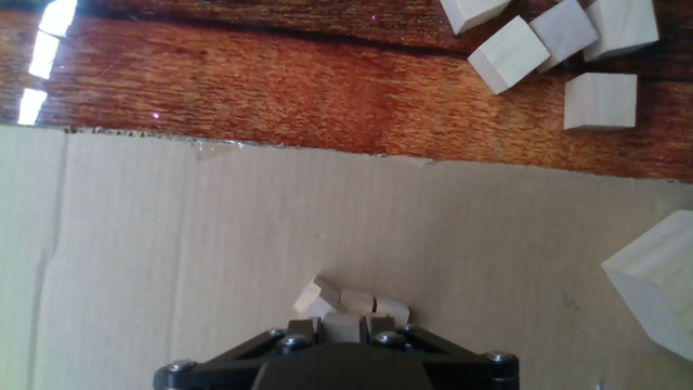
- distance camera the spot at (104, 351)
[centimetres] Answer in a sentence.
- Seen from the camera, the spot at (104, 351) lies at a depth of 31.5 cm.
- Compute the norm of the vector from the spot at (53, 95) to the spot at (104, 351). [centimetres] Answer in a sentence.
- The Euclidean distance from the spot at (53, 95) to the spot at (104, 351) measures 16.9 cm.
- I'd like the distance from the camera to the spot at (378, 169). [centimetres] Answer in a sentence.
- From the viewpoint of this photo, the spot at (378, 169) is 31.3 cm away.
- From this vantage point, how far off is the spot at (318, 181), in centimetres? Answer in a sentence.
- The depth of the spot at (318, 181) is 31.3 cm.
